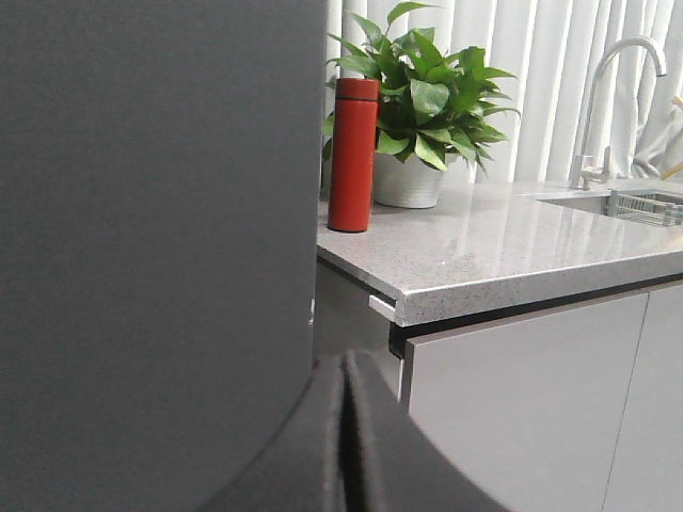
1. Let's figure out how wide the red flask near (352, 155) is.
Roughly 6.9 cm.
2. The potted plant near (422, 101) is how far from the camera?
96.9 cm, roughly.
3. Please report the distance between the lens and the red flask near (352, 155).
I'd estimate 85.8 cm.
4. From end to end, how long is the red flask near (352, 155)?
My estimate is 25.2 cm.
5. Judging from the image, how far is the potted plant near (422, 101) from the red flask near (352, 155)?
approx 20.8 cm
